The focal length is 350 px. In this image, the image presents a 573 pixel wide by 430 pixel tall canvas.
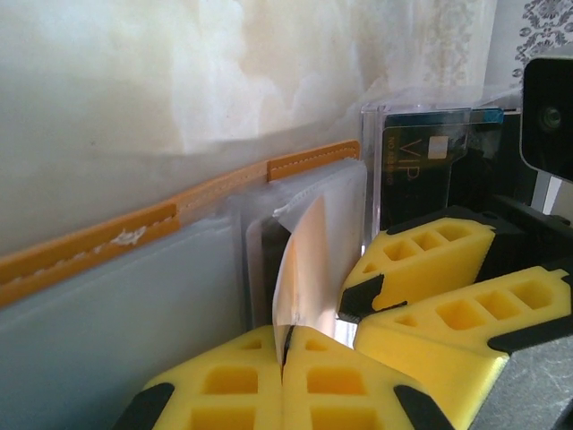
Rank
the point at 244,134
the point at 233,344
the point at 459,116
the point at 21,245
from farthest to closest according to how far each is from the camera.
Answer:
the point at 459,116 > the point at 244,134 > the point at 233,344 > the point at 21,245

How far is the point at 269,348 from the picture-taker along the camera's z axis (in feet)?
0.26

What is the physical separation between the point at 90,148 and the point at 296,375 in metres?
0.06

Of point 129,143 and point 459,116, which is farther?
point 459,116

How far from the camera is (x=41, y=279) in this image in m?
0.06

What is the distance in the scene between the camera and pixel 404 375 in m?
0.07

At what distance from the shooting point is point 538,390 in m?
0.10

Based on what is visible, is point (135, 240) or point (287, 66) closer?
point (135, 240)

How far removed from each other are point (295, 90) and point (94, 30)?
70 mm

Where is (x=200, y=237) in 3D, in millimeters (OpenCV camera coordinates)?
(-20, 5, 89)

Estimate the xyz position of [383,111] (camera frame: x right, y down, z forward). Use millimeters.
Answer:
(51, -52, 172)

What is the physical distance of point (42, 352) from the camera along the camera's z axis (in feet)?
0.21

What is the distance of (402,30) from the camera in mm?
200

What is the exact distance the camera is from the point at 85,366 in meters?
0.07

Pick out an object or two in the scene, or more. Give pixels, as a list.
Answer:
- thin clear sleeve leaf (300,260)

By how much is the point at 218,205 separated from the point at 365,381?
5.8 cm

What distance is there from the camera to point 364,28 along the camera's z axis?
15.8 centimetres

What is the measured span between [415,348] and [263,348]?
0.05 m
